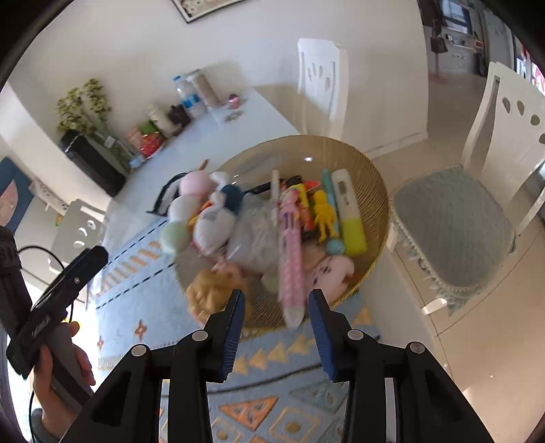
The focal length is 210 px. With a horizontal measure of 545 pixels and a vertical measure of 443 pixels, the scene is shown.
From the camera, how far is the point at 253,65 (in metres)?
0.653

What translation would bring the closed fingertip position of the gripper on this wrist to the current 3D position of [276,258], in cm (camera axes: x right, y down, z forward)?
(0.0, -1.9, 8.7)

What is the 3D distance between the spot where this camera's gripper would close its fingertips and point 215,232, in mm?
98

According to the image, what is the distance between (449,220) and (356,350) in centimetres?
65.4

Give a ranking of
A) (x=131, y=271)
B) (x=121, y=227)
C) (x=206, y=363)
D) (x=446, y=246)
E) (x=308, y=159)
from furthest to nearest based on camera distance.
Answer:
1. (x=121, y=227)
2. (x=446, y=246)
3. (x=131, y=271)
4. (x=308, y=159)
5. (x=206, y=363)

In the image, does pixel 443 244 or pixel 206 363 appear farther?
pixel 443 244

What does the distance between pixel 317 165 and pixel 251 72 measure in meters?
0.752

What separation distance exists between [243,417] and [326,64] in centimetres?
75.4

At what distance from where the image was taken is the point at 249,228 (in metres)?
0.217

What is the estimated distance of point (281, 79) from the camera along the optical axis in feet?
2.407

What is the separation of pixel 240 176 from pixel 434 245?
541mm

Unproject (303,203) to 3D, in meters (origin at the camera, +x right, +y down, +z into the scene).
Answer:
(0.031, -0.041, 0.222)

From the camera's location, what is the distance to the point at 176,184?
48.8 cm

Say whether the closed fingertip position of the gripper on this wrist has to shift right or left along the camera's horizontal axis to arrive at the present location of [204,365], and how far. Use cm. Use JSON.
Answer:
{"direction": "left", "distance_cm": 2.7}

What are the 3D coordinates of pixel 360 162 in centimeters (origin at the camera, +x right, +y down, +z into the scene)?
(10.1, -9.4, 22.1)

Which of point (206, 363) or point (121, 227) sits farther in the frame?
point (121, 227)

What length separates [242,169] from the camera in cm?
31.2

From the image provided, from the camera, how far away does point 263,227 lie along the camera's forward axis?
22.5cm

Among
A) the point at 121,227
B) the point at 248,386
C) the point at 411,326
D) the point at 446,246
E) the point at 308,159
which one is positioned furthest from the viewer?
the point at 121,227

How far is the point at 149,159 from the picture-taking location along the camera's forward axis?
2.367 feet

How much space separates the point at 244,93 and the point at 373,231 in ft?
2.721

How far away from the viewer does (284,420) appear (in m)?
0.174

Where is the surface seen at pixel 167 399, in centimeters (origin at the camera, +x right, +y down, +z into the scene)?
(-16.8, 24.5, 22.6)

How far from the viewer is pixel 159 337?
0.286m

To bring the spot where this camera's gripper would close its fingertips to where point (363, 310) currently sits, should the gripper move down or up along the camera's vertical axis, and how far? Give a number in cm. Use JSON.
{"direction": "down", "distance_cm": 4.0}

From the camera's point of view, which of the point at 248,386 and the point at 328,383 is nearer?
the point at 328,383

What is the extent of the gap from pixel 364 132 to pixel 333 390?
1308 mm
